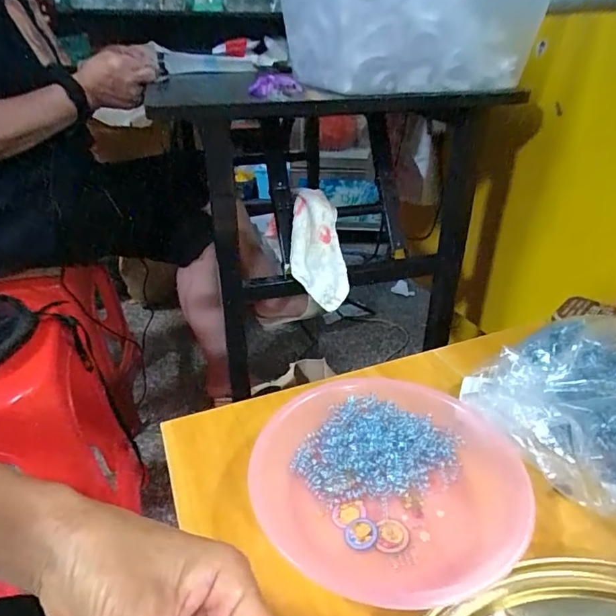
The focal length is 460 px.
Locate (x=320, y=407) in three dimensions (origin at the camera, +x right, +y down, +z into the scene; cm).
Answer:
(1.1, 8.7, 40.6)

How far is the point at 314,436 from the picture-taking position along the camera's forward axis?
388 millimetres

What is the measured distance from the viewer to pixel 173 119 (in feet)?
3.407

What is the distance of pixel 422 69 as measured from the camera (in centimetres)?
58.7

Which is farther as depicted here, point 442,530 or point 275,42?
point 275,42

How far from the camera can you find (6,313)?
2.118 ft

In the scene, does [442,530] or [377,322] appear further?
[377,322]

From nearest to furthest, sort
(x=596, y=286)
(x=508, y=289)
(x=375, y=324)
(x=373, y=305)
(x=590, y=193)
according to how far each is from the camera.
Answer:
(x=590, y=193)
(x=596, y=286)
(x=508, y=289)
(x=375, y=324)
(x=373, y=305)

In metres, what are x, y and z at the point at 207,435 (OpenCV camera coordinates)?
(-0.090, 0.115, 0.416)

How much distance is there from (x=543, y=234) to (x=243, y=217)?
60.2cm

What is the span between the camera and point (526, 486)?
0.328m

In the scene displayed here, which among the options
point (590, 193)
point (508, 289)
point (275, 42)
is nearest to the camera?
point (590, 193)

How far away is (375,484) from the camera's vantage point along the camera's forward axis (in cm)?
35.0

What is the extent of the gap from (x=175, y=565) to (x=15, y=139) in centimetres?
72.0

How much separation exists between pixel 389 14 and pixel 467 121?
0.229 metres

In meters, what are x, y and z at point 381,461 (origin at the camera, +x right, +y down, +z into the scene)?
(0.058, 0.120, 0.364)

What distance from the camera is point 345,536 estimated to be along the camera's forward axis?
12.71 inches

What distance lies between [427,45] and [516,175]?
296mm

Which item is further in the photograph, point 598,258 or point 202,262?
point 202,262

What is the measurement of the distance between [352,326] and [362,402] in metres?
1.123

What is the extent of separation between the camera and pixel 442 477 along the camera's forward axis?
0.363 meters

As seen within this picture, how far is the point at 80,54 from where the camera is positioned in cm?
130.9

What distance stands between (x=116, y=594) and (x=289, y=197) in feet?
1.896
